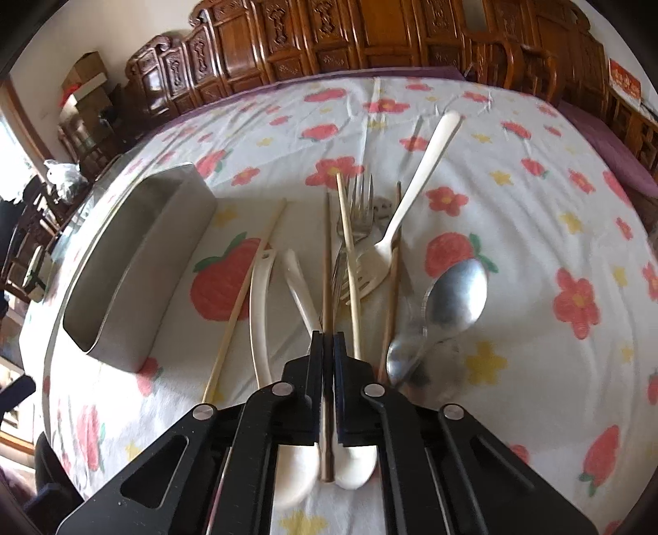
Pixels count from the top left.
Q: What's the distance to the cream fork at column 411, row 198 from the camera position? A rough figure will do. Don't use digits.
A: six inches
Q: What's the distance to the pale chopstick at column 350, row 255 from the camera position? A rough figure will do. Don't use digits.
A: seven inches
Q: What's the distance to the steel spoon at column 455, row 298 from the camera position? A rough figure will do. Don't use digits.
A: four inches
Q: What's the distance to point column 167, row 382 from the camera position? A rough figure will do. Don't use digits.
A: six inches
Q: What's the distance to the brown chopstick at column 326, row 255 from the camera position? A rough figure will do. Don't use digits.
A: seven inches
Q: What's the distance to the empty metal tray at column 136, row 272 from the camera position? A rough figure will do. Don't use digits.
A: six inches
